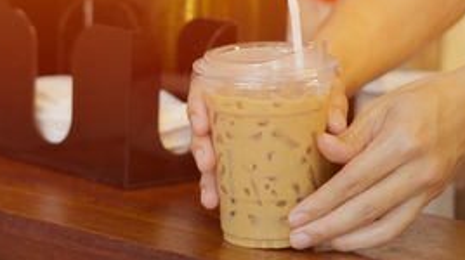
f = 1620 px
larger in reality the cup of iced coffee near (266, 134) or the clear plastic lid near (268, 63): the cup of iced coffee
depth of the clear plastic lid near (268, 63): 107.3 cm
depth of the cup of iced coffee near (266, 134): 106.8 cm
